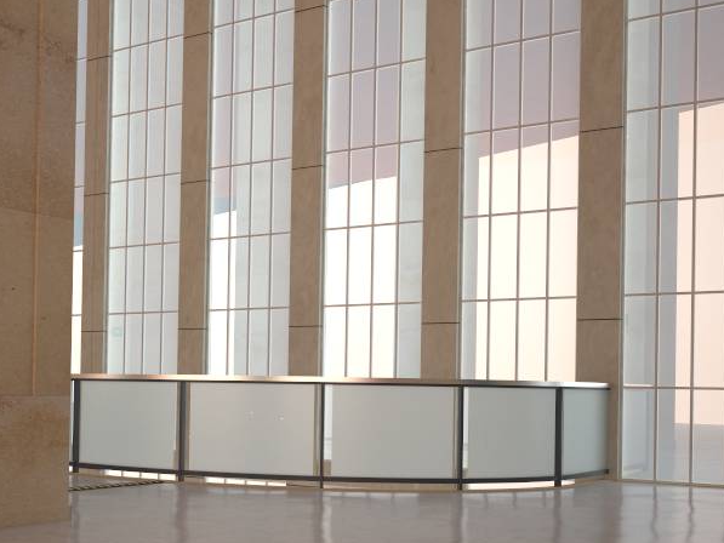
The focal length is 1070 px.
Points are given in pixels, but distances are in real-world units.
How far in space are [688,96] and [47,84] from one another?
12026mm

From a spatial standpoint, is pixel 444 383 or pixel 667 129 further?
pixel 667 129

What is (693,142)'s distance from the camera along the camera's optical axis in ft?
64.6

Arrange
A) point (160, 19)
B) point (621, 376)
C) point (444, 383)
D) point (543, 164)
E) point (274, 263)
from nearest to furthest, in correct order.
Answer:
point (444, 383), point (621, 376), point (543, 164), point (274, 263), point (160, 19)

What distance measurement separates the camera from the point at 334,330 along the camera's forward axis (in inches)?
916

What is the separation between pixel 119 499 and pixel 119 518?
2036 mm

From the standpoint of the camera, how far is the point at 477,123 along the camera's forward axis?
2197 centimetres

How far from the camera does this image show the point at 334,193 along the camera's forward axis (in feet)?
77.5

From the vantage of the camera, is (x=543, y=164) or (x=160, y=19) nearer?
(x=543, y=164)

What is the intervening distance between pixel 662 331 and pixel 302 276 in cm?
787

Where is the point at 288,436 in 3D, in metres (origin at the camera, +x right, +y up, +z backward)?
(-1.16, -2.60, -16.73)

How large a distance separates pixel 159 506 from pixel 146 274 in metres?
13.2

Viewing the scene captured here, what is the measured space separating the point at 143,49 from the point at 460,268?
418 inches

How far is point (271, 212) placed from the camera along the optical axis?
24.4 m

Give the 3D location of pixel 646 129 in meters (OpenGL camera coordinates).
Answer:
(5.12, 2.54, -20.16)

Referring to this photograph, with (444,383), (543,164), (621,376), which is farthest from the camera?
(543,164)

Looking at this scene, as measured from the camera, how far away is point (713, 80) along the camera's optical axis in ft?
64.4

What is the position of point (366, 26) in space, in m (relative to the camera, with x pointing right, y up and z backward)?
(0.08, 5.21, -23.60)

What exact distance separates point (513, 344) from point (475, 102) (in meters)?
4.93

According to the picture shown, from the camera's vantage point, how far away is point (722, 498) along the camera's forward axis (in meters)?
16.7

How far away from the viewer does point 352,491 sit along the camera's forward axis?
16385 mm

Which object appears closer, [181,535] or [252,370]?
[181,535]

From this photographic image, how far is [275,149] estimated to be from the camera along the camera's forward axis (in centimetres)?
2458
